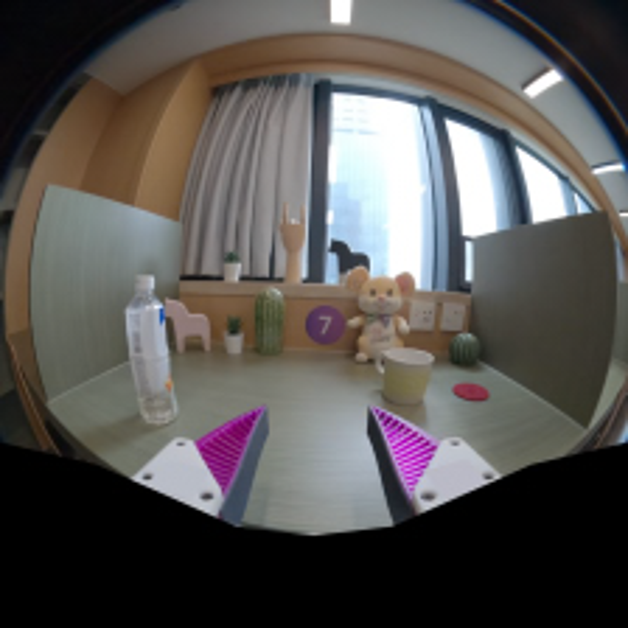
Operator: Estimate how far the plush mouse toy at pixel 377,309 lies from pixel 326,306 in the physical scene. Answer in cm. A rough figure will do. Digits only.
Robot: 16
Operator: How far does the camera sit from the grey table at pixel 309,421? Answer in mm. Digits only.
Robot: 352
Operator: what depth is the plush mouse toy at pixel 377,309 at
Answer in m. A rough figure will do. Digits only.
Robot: 0.63
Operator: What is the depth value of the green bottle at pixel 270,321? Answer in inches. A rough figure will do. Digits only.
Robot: 26
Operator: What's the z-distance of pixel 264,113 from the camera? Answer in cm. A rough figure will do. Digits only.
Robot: 94
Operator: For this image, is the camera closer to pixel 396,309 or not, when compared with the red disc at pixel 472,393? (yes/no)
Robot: no
